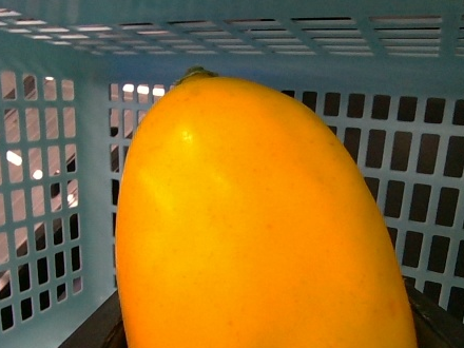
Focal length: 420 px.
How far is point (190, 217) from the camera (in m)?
0.07
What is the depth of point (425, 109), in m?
0.24
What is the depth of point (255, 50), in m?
0.21
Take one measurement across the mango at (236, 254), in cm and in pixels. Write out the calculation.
Actual span ≈ 5.1 cm
Endpoints: (116, 254), (394, 254)
Apparent span = 394 − 116 = 278 px
